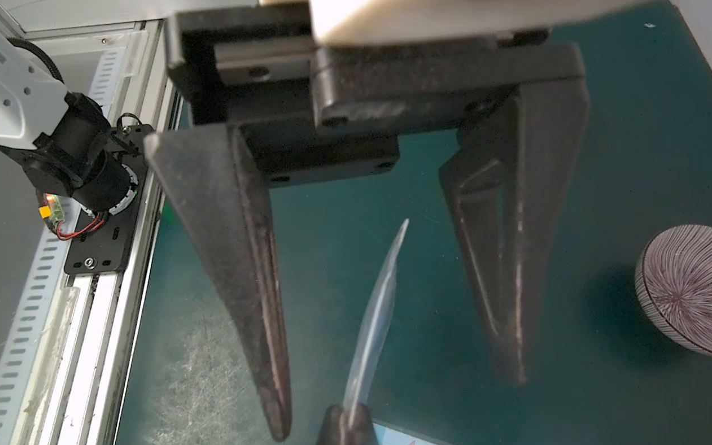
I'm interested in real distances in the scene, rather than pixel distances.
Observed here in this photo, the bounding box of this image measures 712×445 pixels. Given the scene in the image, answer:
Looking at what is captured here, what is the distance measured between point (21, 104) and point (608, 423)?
57.4 cm

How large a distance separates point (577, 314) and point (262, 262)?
0.41 metres

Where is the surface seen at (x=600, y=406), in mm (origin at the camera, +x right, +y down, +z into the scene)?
(228, 161, 370)

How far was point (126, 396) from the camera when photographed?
15.20 inches

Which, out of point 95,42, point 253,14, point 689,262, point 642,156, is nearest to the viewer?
point 253,14

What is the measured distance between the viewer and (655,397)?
14.64 inches

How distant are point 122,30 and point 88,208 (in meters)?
0.35

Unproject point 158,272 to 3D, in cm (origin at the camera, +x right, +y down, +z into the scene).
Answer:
(-23.3, 5.4, 44.2)

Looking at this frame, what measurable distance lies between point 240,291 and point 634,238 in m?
0.48

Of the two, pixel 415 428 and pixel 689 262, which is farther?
pixel 689 262

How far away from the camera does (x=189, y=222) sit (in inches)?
3.70

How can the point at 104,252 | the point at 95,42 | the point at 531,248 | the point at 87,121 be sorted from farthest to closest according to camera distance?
the point at 95,42
the point at 104,252
the point at 87,121
the point at 531,248

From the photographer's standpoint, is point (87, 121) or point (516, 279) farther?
point (87, 121)

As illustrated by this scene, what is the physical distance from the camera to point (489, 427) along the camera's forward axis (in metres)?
0.36

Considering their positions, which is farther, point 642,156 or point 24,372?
point 642,156

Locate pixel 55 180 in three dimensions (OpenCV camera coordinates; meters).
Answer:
(-0.297, -0.039, 0.362)

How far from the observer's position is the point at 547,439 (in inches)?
14.16

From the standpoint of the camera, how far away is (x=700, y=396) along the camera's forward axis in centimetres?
37.1

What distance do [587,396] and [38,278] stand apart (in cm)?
60.6

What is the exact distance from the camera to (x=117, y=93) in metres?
0.56

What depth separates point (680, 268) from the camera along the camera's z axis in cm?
39.6

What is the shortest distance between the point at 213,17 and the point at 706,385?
0.50 meters

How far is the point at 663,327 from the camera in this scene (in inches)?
14.06
